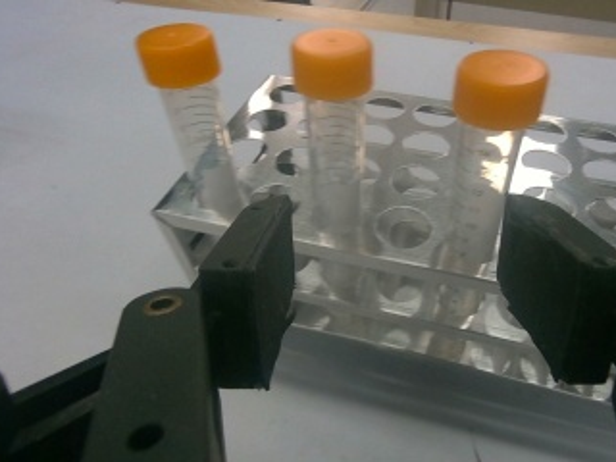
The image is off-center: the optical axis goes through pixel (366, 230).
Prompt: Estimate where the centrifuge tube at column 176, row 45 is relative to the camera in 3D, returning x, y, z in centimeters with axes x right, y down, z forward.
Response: (-5.1, -4.9, 11.0)

